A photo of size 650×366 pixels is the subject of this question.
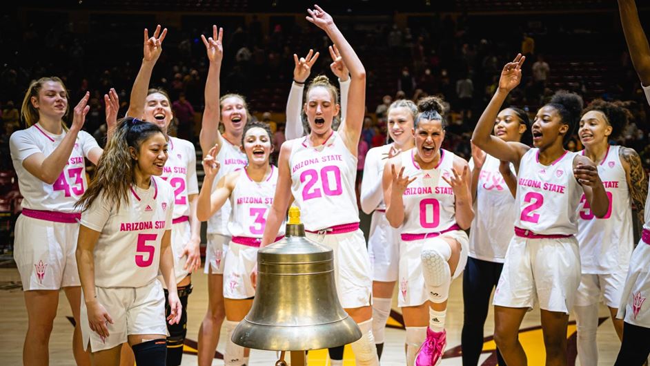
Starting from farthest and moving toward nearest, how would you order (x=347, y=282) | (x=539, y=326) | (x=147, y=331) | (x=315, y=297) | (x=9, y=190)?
(x=9, y=190)
(x=539, y=326)
(x=347, y=282)
(x=147, y=331)
(x=315, y=297)

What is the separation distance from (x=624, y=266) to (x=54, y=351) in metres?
4.49

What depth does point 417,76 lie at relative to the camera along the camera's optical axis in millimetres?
16953

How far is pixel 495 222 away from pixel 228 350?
2027 millimetres

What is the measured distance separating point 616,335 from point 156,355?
14.8ft

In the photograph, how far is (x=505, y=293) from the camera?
155 inches

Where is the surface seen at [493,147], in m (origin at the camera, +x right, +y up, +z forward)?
(1.03, 0.22, 4.05)

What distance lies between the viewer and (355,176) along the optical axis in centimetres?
418

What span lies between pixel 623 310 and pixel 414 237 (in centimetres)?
138

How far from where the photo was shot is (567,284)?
3.86 m

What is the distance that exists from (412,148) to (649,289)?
6.86 ft

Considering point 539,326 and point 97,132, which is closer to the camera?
point 539,326

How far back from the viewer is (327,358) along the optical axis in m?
5.38

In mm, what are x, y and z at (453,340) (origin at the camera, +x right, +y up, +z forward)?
(1153, -1407, 5918)

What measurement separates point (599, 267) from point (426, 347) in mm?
1326

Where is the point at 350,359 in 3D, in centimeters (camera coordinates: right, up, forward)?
(21, -144, 539)

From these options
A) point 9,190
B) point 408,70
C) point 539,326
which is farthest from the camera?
point 408,70

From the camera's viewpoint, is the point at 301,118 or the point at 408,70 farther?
the point at 408,70

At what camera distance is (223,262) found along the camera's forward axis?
185 inches

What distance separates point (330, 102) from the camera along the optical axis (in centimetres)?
406

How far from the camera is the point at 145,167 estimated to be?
11.4ft

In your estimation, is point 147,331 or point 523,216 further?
point 523,216

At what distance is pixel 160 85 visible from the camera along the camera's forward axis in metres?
15.6
